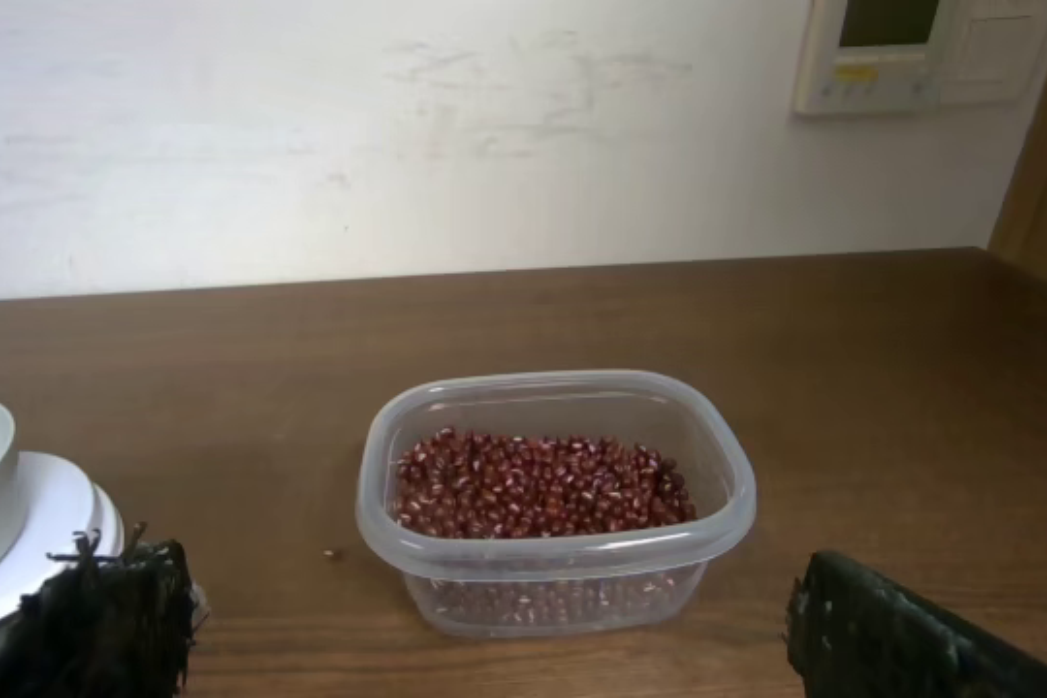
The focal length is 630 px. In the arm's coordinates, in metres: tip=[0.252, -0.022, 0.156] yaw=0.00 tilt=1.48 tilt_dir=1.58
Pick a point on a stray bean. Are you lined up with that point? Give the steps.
Stray bean: pixel (334, 553)
Where the gripper would land if lowered straight down: below the image
Offset right in the image: about -0.093 m
Offset up in the image: about 0.161 m
Image right, in the arm's axes = (cos(yaw), sin(yaw)) = (cos(0.00), sin(0.00)) = (1.000, 0.000)
Image up, in the arm's axes = (-sin(yaw), cos(yaw)) = (0.000, 1.000)
Move = offset right * image right + offset up * image up = -0.093 * (1.000, 0.000) + 0.161 * (0.000, 1.000) = (-0.093, 0.161) m
Goal = tip + move = (0.252, -0.022) + (-0.093, 0.161) = (0.159, 0.139) m
Length of the move = sqrt((-0.093)^2 + 0.161^2) = 0.186 m
Lined up (within 0.02 m)? 0.186 >= 0.02, so no
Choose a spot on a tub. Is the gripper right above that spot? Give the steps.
Tub: pixel (555, 565)
Where the gripper would land if lowered straight down: below the image
Offset right in the image: about 0.015 m
Offset up in the image: about 0.091 m
Image right, in the arm's axes = (cos(yaw), sin(yaw)) = (cos(0.00), sin(0.00)) = (1.000, 0.000)
Image up, in the arm's axes = (-sin(yaw), cos(yaw)) = (0.000, 1.000)
Move = offset right * image right + offset up * image up = 0.015 * (1.000, 0.000) + 0.091 * (0.000, 1.000) = (0.015, 0.091) m
Goal = tip + move = (0.252, -0.022) + (0.015, 0.091) = (0.267, 0.069) m
Length of the move = sqrt(0.015^2 + 0.091^2) = 0.092 m
Lined up (within 0.02 m)? 0.092 >= 0.02, so no
